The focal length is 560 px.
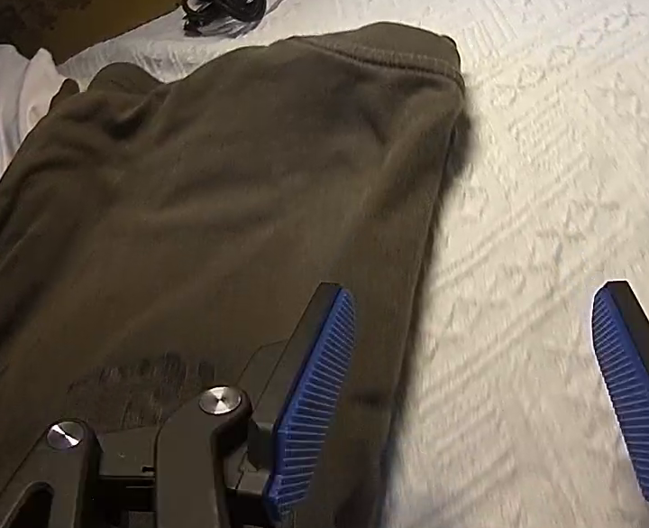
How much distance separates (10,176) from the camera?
0.235m

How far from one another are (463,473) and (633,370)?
2.73 inches

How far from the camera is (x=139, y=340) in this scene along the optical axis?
0.645ft

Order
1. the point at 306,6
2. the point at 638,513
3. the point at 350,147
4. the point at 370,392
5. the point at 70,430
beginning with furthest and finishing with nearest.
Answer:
the point at 306,6, the point at 350,147, the point at 370,392, the point at 638,513, the point at 70,430

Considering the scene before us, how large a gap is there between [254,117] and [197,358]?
0.101 metres

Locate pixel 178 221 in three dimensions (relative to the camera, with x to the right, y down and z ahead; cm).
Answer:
(-6.0, -1.5, 22.2)

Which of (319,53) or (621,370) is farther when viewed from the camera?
(319,53)

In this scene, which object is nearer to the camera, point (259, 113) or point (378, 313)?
point (378, 313)

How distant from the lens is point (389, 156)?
0.190 meters

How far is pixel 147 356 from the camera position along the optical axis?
0.192 meters

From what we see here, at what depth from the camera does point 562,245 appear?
0.537 feet

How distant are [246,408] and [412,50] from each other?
0.165 meters

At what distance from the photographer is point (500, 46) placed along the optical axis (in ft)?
0.738

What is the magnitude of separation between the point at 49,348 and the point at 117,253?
0.051 metres

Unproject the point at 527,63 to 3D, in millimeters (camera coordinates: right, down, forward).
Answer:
(85, -84, 212)

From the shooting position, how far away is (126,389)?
0.613 feet

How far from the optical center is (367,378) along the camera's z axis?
6.15 inches

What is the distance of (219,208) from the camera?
0.217 meters

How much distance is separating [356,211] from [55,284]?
0.458ft

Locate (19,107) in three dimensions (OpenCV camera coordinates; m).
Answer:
(-0.190, -0.079, 0.291)

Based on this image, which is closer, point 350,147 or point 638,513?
point 638,513

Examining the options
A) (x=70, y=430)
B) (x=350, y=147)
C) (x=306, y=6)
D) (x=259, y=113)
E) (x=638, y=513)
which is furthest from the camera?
(x=306, y=6)

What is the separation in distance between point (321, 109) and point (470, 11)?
0.102m
